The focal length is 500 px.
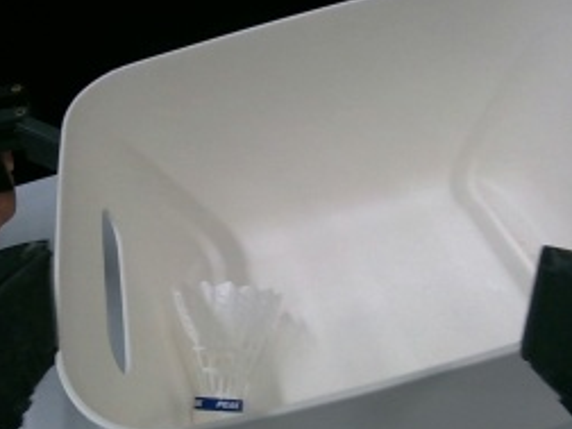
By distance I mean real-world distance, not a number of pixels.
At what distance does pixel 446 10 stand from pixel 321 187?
0.127 metres

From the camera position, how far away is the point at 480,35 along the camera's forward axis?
293 millimetres

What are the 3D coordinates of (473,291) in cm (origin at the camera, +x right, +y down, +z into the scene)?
(11.3, 4.7, 31.0)

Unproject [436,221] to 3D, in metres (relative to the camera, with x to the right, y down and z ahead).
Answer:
(0.102, 0.005, 0.347)

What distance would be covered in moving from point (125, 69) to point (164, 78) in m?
0.020

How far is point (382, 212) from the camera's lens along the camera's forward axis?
35.4cm

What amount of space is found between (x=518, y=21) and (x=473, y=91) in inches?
1.80

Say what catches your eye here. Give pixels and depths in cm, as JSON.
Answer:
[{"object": "shuttlecock", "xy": [230, 343], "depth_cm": 28.7}]

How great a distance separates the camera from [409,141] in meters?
0.334

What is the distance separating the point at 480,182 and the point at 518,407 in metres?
0.195

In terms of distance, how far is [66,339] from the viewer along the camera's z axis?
0.139 meters

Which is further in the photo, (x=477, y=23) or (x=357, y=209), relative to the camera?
(x=357, y=209)

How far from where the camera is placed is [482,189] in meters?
0.351

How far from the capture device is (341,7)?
25.5 centimetres

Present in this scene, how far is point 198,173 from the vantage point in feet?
0.980

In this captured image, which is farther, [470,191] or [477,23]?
[470,191]

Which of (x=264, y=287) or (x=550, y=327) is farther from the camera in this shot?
(x=264, y=287)

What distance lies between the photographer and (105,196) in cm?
23.4
